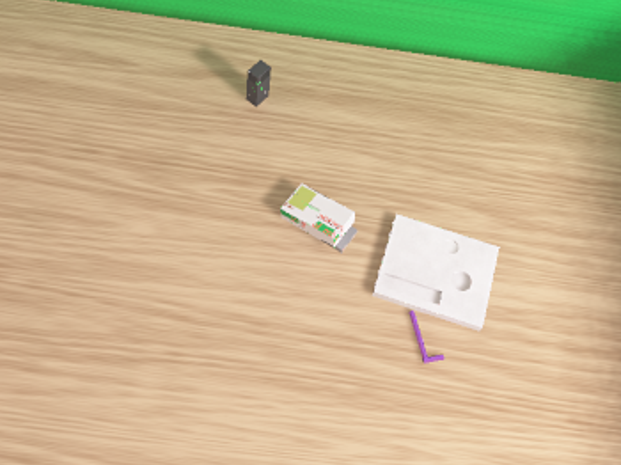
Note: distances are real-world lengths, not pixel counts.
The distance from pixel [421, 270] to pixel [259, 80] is 15.4 inches.
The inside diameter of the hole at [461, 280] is 1.3 inches.
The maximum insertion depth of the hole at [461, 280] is 0.4 inches.
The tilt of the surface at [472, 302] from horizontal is 0 deg.
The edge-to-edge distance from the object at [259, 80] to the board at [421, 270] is 11.7 inches.
